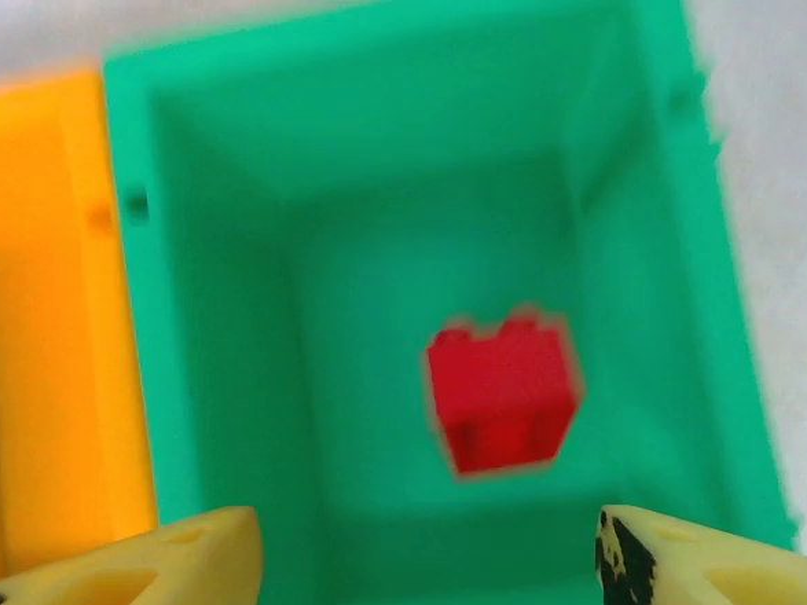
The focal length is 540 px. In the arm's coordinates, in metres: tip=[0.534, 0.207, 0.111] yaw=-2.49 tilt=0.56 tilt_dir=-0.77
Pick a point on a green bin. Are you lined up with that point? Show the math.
Green bin: at (349, 179)
Spot straight below the gripper: (450, 461)
Offset right in the picture ≈ -0.031 m
Offset up in the picture ≈ 0.091 m
Picture right, in the arm's axes = (cos(yaw), sin(yaw)) = (cos(-2.49), sin(-2.49)) = (-0.795, -0.606)
Picture up, in the arm's axes = (-sin(yaw), cos(yaw)) = (0.606, -0.795)
Move = offset right · picture right + offset up · picture up = -0.031 · (-0.795, -0.606) + 0.091 · (0.606, -0.795) = (0.080, -0.054) m
Target = tip + move = (0.534, 0.207) + (0.080, -0.054) = (0.614, 0.153) m
Length of the move = √(0.080² + (-0.054)²) = 0.097 m
Lined up (within 0.02 m)? 0.097 ≥ 0.02, so no
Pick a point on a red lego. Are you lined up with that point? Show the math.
Red lego: at (505, 388)
Spot straight below the gripper: (450, 461)
Offset right in the picture ≈ 0.015 m
Offset up in the picture ≈ 0.025 m
Picture right, in the arm's axes = (cos(yaw), sin(yaw)) = (cos(-2.49), sin(-2.49)) = (-0.795, -0.606)
Picture up, in the arm's axes = (-sin(yaw), cos(yaw)) = (0.606, -0.795)
Move = offset right · picture right + offset up · picture up = 0.015 · (-0.795, -0.606) + 0.025 · (0.606, -0.795) = (0.003, -0.029) m
Target = tip + move = (0.534, 0.207) + (0.003, -0.029) = (0.537, 0.178) m
Length of the move = √(0.003² + (-0.029)²) = 0.029 m
Lined up (within 0.02 m)? 0.029 ≥ 0.02, so no
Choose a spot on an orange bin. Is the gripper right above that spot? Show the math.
Orange bin: at (69, 481)
Spot straight below the gripper: (450, 461)
Offset right in the picture ≈ -0.138 m
Offset up in the picture ≈ -0.009 m
Picture right, in the arm's axes = (cos(yaw), sin(yaw)) = (cos(-2.49), sin(-2.49)) = (-0.795, -0.606)
Picture up, in the arm's axes = (-sin(yaw), cos(yaw)) = (0.606, -0.795)
Move = offset right · picture right + offset up · picture up = -0.138 · (-0.795, -0.606) + (-0.009) · (0.606, -0.795) = (0.104, 0.091) m
Target = tip + move = (0.534, 0.207) + (0.104, 0.091) = (0.638, 0.298) m
Length of the move = √(0.104² + 0.091²) = 0.138 m
Lined up (within 0.02 m)? 0.138 ≥ 0.02, so no
